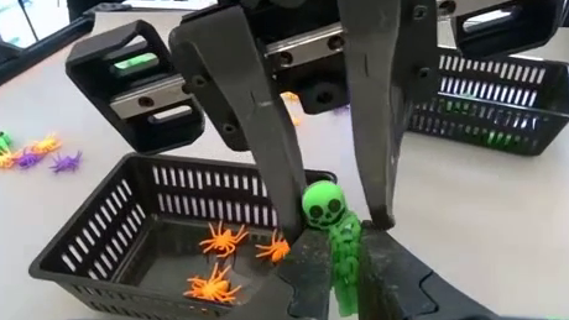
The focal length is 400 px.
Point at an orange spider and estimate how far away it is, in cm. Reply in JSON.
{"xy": [208, 287], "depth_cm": 26.3}
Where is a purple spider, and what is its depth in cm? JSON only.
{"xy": [67, 163], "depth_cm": 37.9}
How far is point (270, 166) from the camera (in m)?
0.124
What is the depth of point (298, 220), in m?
0.116
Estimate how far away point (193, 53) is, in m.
0.136
